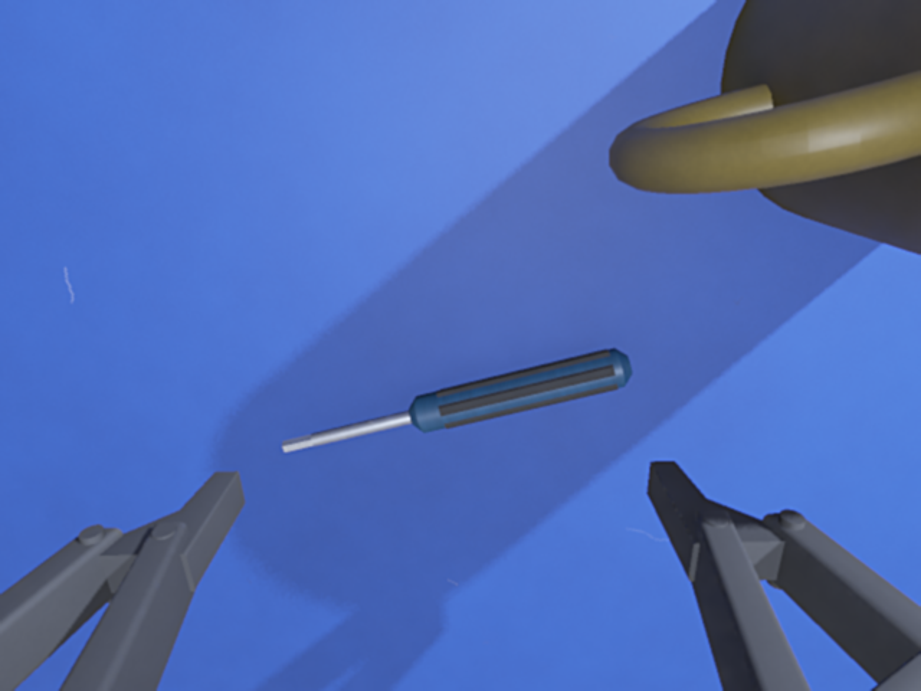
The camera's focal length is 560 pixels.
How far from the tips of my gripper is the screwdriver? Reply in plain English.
Estimated at 3.1 cm.
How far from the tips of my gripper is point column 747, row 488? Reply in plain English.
Estimated at 10.6 cm.
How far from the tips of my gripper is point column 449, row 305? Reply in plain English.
Estimated at 5.1 cm.
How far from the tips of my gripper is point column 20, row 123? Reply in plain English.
Estimated at 14.7 cm.
